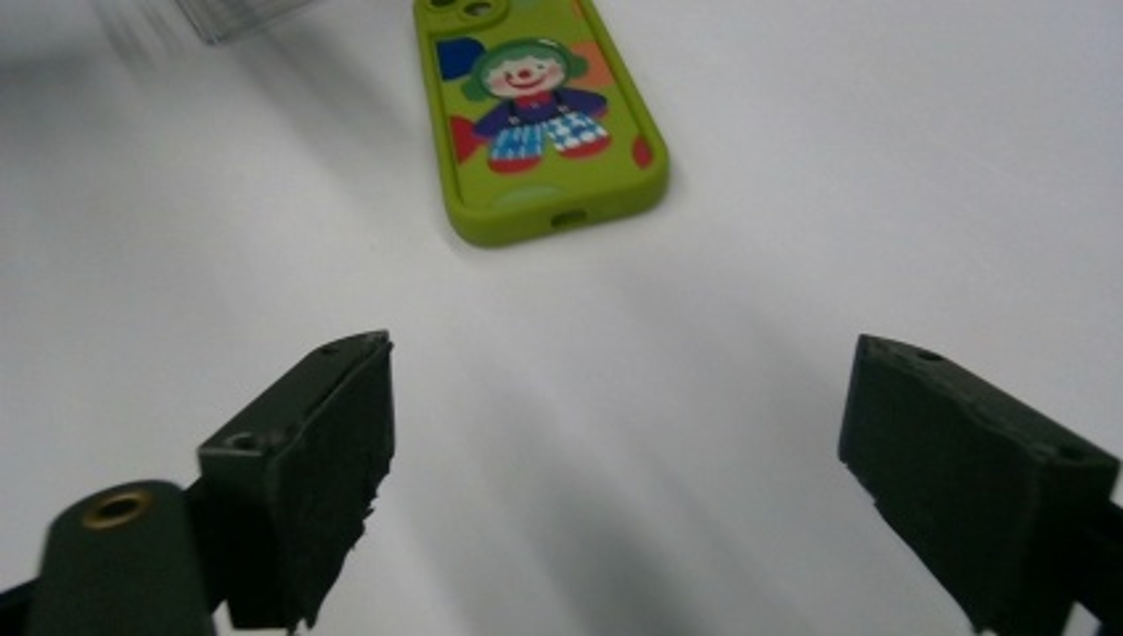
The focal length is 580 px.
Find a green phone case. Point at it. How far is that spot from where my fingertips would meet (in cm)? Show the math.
Where the fingertips would meet: at (606, 351), depth ≈ 11.2 cm
Green phone case: at (552, 149), depth ≈ 19.5 cm
Ahead = object depth - fingertip depth = 19.5 - 11.2 = 8.3 cm
Right of the fingertips ≈ -1.2 cm
Down from the fingertips ≈ -6.4 cm
Distance = √(ahead² + right² + down²) = √(8.3² + (-1.2)² + (-6.4)²) = 10.5 cm
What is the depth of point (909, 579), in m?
0.126
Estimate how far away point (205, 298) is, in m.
0.190
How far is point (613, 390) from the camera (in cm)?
15.7
